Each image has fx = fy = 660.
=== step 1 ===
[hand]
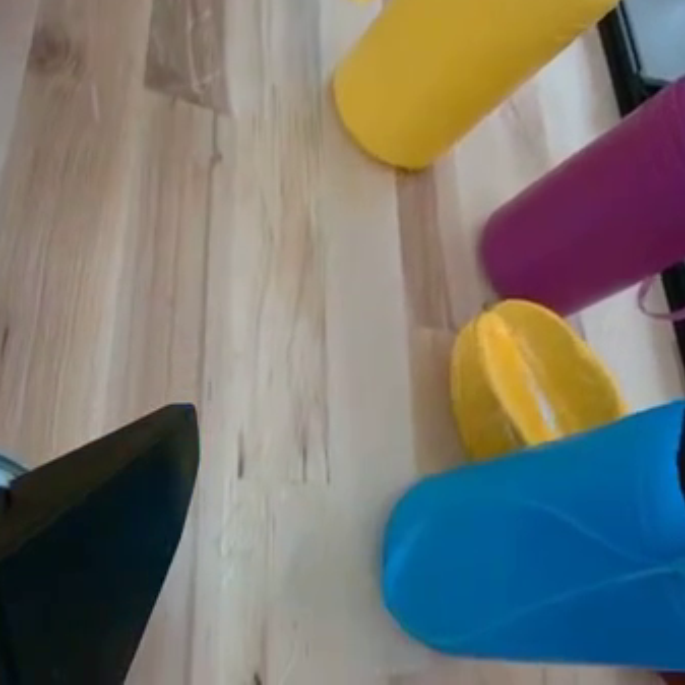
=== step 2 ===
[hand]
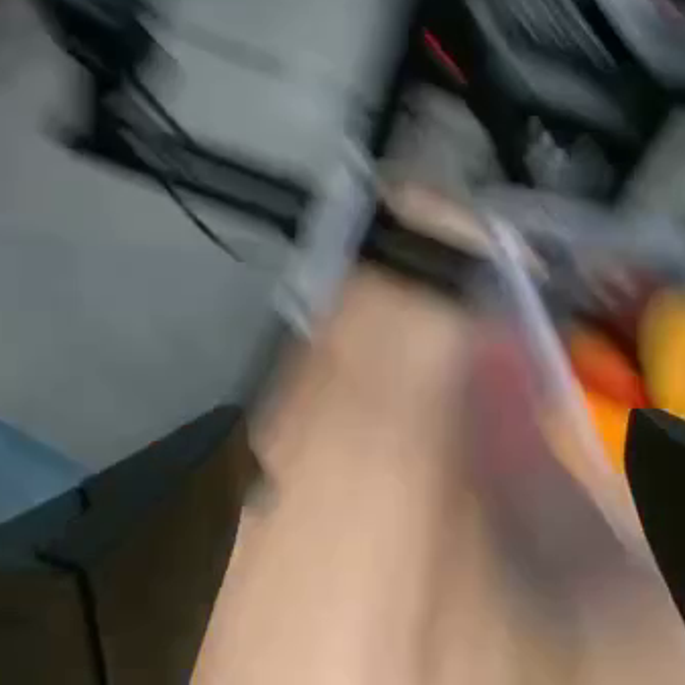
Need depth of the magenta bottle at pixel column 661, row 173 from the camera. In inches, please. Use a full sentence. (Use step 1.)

The magenta bottle at pixel column 661, row 173 sits 11in from the camera.

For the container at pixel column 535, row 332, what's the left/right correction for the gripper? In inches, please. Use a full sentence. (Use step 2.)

Measured left/right from the fingertips, the container at pixel column 535, row 332 sits 3in to the right.

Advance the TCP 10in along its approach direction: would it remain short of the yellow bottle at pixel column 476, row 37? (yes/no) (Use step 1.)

No

